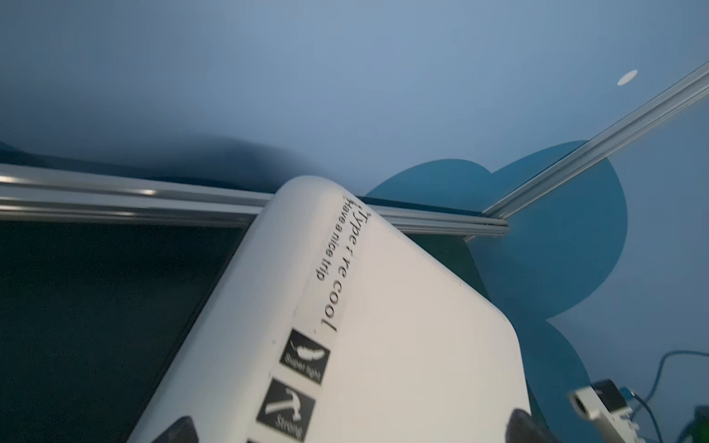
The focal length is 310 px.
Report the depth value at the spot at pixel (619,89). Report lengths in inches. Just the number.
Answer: 20.5
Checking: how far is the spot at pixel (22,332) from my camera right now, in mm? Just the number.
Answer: 255
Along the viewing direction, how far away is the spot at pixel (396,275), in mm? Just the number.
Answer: 247
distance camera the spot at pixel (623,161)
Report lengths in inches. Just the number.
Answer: 25.0
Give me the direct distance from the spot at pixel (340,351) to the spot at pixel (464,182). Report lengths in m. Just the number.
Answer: 0.524
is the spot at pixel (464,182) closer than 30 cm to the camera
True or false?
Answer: False.
